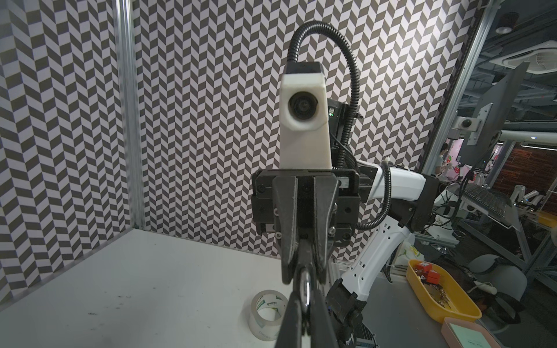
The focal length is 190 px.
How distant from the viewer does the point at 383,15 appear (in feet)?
1.86

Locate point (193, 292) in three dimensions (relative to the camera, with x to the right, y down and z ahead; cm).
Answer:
(-29.7, 26.1, 53.2)

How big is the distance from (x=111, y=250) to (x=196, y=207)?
0.27 metres

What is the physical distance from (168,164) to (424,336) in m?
0.98

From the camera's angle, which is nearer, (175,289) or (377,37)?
(175,289)

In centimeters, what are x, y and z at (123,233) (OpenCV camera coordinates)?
(-61.6, 13.9, 67.4)

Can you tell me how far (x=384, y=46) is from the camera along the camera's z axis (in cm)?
59.0

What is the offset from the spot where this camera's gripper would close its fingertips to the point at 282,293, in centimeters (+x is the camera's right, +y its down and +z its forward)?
(-5.7, 24.2, 50.3)

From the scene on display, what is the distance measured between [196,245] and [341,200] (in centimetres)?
67.8

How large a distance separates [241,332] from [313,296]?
495mm

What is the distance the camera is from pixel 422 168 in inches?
26.91

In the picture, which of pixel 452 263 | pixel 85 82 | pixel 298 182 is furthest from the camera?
pixel 452 263

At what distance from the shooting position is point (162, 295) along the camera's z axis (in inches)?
19.97

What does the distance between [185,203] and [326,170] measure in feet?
2.48

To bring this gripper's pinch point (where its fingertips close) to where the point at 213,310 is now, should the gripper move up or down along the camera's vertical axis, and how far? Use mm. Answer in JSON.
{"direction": "down", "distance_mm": 238}

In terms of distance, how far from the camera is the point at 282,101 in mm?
144

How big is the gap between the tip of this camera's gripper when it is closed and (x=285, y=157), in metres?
0.12

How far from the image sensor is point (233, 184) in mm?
736

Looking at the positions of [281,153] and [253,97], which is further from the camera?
[253,97]

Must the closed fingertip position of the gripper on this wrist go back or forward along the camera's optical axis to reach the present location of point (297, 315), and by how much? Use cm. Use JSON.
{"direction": "back", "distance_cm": 2.0}

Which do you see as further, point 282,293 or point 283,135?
point 282,293

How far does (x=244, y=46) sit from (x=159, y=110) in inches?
13.74

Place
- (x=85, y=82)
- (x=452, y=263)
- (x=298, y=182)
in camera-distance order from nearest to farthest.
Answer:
(x=298, y=182) < (x=85, y=82) < (x=452, y=263)

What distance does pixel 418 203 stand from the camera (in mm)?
420

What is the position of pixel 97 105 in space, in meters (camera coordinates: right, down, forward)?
(-0.578, -0.228, 0.553)

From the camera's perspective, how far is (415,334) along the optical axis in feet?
1.86

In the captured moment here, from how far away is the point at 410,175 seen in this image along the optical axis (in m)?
0.40
